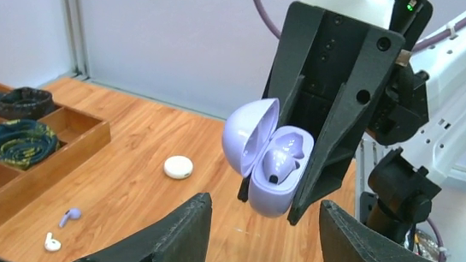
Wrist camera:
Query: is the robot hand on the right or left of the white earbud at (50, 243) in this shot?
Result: right
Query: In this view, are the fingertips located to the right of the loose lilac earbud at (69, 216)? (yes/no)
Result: yes
